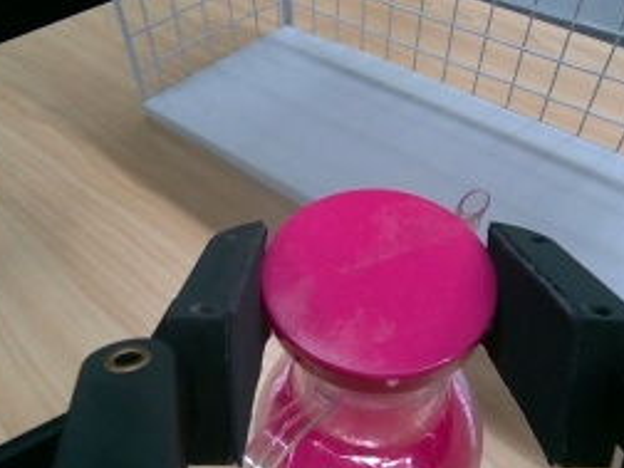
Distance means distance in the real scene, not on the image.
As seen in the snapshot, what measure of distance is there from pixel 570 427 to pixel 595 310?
0.017m

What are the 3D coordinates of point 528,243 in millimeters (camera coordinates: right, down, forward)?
(37, 2, 90)

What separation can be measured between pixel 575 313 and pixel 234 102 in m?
0.341

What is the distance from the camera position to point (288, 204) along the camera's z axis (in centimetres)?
33.3

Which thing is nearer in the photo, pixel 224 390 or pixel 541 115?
pixel 224 390

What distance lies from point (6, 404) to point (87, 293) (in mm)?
66

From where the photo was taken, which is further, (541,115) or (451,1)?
(451,1)

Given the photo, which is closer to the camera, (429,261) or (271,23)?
(429,261)

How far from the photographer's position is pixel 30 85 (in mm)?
435

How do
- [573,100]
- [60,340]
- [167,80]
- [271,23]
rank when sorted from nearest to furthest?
[60,340] < [573,100] < [167,80] < [271,23]

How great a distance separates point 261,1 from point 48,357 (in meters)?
0.401

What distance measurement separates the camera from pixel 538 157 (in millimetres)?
329

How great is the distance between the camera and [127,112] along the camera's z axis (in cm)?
40.4

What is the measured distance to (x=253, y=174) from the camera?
0.339 meters

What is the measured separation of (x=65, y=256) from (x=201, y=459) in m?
0.264

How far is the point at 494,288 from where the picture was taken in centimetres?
8.9

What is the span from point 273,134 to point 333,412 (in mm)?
277

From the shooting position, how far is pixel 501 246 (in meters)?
0.092

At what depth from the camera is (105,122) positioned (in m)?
0.397

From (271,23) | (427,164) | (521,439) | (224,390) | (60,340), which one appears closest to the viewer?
(224,390)

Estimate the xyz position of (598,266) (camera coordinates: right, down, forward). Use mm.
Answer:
(146, 17, 270)

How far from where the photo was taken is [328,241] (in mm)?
94

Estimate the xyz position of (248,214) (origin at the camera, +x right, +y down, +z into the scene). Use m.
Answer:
(-0.038, -0.012, 0.327)
